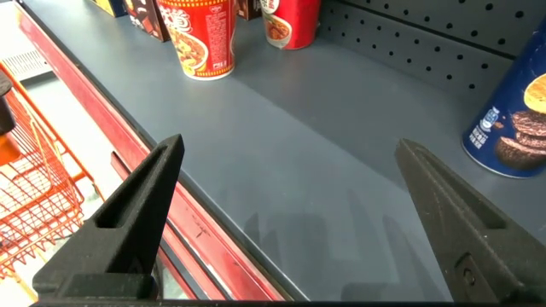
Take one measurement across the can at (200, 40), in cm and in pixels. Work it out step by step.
Real size: about 7.1 cm
Edge pixels: (171, 40), (233, 40)
Size in the image = 233 - 171 = 62 px
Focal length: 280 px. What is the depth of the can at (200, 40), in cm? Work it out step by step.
Distance = focal length * real size / size in the image = 280 * 7.1 / 62 = 32.1 cm
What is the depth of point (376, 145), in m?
0.269
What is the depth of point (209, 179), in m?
0.246
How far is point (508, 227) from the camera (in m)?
0.075
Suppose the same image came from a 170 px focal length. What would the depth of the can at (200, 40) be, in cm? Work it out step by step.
Distance = focal length * real size / size in the image = 170 * 7.1 / 62 = 19.5 cm
